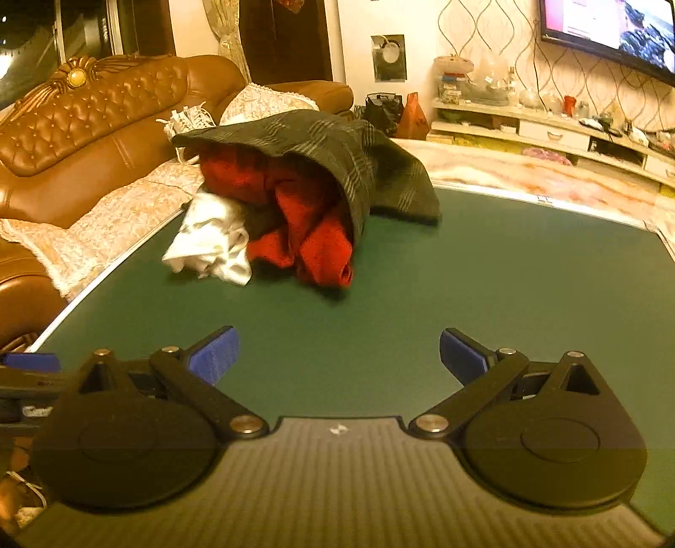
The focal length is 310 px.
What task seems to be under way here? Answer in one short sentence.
It looks like a pile of clothes on a table is about to be sorted or folded.
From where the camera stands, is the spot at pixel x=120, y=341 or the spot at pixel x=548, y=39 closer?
the spot at pixel x=120, y=341
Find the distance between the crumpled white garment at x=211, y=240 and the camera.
35.6 centimeters
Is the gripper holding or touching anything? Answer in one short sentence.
No, the gripper is open and doesn't appear to be holding anything.
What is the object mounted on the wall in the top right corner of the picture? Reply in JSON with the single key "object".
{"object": "television"}
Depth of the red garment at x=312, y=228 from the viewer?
32.6 centimeters
